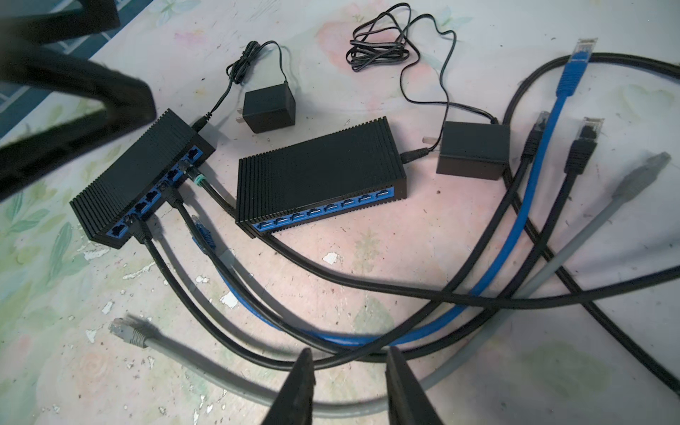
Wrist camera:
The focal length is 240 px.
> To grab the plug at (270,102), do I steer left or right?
left
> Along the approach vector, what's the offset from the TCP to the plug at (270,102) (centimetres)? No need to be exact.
21 cm
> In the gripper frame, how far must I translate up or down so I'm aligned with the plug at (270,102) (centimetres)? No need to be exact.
up: 8 cm
